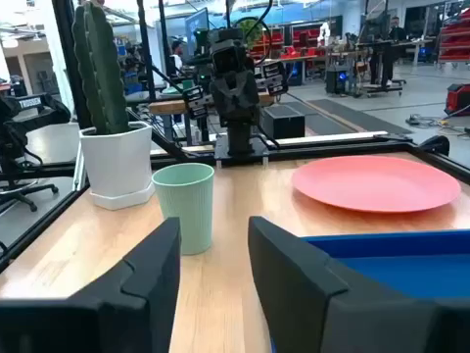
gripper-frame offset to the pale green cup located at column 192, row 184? 0.008 m left; 0.086 m down; 0.251 m forward
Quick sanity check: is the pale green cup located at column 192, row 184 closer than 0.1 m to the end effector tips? nope
